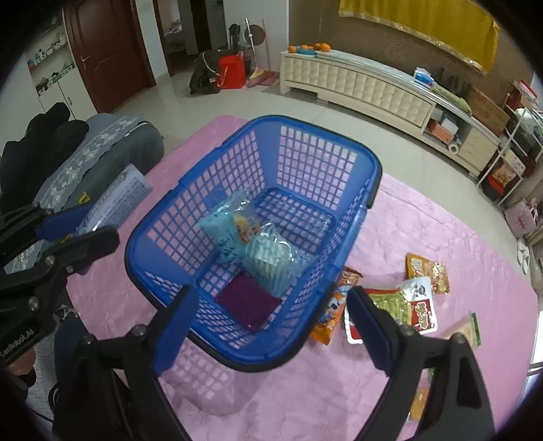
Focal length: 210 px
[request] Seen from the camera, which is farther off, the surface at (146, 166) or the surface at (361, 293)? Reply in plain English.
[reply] The farther one is the surface at (146, 166).
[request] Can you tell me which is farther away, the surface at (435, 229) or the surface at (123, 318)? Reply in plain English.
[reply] The surface at (435, 229) is further.
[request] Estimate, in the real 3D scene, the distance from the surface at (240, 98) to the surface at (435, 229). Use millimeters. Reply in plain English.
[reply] approx 1546 mm
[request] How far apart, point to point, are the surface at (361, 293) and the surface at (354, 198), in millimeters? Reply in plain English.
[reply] Approximately 176 mm.
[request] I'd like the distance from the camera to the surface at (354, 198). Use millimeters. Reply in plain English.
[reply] The surface at (354, 198) sits about 244 mm away.
